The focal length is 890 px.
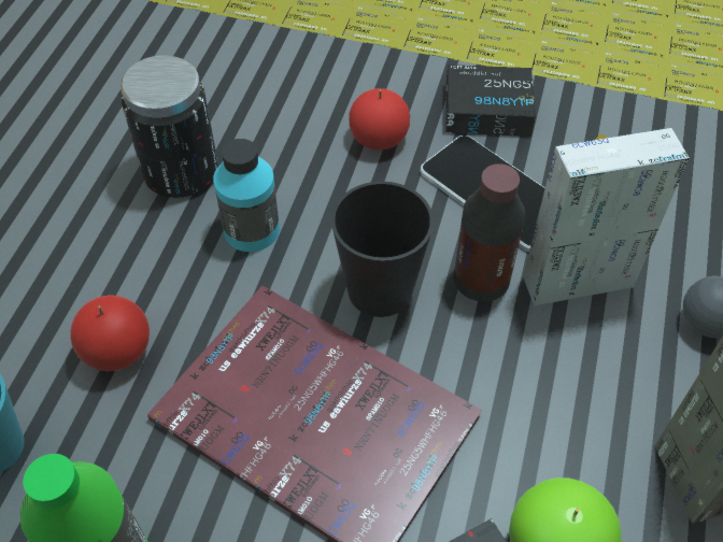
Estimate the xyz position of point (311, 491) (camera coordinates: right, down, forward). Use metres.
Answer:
(-0.038, 0.169, 0.683)

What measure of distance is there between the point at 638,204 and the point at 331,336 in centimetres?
27.4

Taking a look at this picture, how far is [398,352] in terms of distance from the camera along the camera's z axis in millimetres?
767

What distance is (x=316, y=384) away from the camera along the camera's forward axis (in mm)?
738

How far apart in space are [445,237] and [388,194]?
0.109m

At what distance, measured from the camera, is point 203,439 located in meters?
0.709

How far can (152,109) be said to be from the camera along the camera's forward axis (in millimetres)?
772

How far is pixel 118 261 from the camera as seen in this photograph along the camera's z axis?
82.4 centimetres

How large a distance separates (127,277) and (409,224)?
26.2cm

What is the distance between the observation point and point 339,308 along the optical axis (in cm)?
79.4

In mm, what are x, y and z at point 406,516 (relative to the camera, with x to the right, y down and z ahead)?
(34, 185, 671)

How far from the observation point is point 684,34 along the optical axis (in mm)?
2259

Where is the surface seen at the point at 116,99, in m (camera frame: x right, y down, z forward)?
(-0.260, -0.182, 0.951)

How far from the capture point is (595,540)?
1.974 ft

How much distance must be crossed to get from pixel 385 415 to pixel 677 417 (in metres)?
0.224

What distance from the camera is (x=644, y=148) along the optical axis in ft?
2.211

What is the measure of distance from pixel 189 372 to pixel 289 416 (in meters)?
0.094

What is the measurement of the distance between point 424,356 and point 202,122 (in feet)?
0.957
